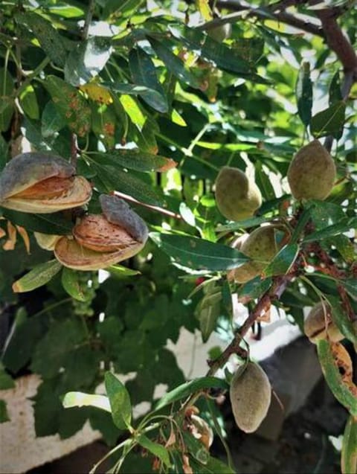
Need to know how long the green fruit with brown spot at (x=250, y=396) is before moving on.
I'd guess 1.5 in.
Could you tell me the width of the narrow lance-shaped leaf at (x=199, y=252)?
0.6 in wide.
Width of the green fruit with brown spot at (x=250, y=396) please.
0.9 in, roughly.
